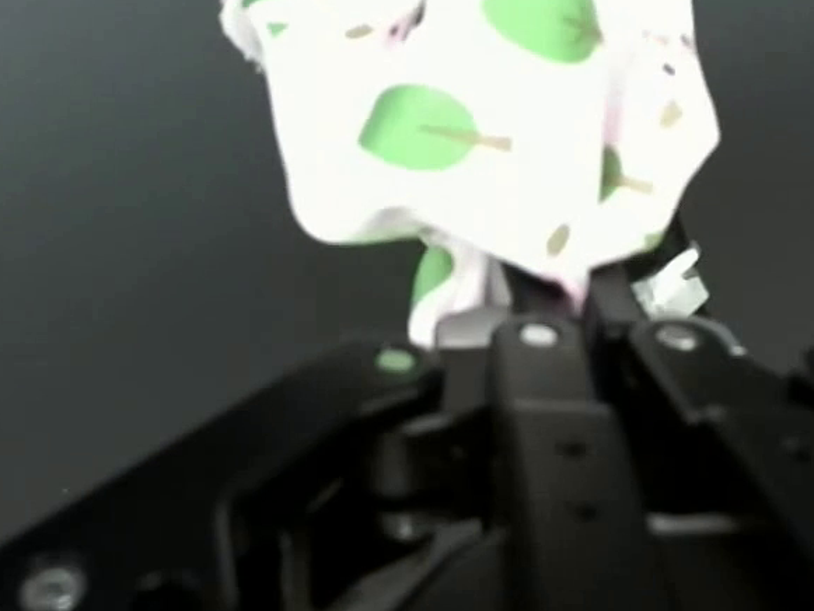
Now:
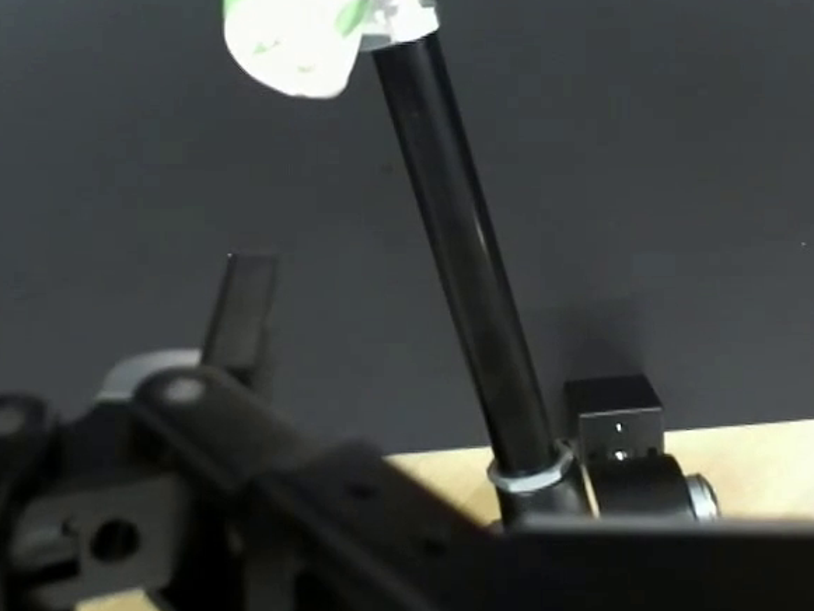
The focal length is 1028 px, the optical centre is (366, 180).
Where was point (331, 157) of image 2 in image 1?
hidden
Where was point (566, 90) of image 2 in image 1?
[738, 266]
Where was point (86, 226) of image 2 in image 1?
hidden
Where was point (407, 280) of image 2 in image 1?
hidden
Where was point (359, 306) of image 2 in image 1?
hidden
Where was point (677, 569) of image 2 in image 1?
on the gripper
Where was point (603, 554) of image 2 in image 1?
on the gripper
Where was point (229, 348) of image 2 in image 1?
on the gripper
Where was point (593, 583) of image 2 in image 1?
on the gripper
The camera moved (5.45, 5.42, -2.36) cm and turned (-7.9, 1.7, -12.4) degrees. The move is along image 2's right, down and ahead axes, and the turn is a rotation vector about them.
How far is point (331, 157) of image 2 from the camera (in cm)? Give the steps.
Same point in image 1: hidden, so can't triangulate
Depth ≈ 52.6 cm
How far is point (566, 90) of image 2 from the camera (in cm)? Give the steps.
Same point in image 1: (738, 266)
Lens distortion: small
Without the rotation = (738, 266) rotated by (7.9, -1.7, 12.4) degrees = (690, 198)
Disparity in x = 690 - 566 = 124 px
Pixels from centre = 690 - 366 = 324 px
Depth = (focal length * move right - pixels from centre * move ahead) / disparity = (1028 * 5.45 - 324 * (-2.36)) / 124 = (5602.6 - (-764.64)) / 124 = 6367.24 / 124 = 51.3 cm
